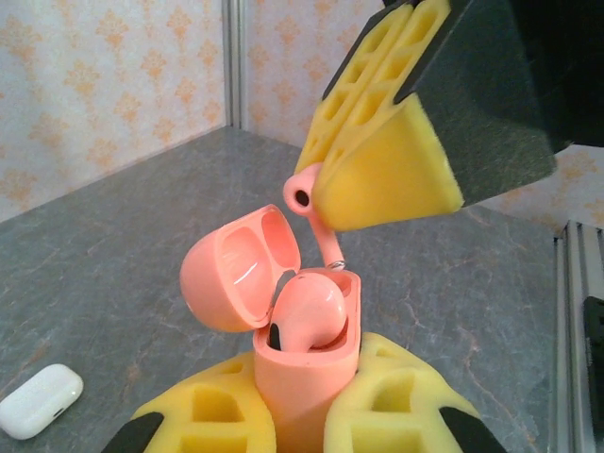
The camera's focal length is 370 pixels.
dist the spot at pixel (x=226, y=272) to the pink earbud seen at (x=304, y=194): 4.5 cm.
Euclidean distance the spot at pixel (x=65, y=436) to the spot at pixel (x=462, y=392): 36.1 cm.
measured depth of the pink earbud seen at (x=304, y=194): 10.6 cm.
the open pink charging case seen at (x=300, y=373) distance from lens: 6.4 cm.
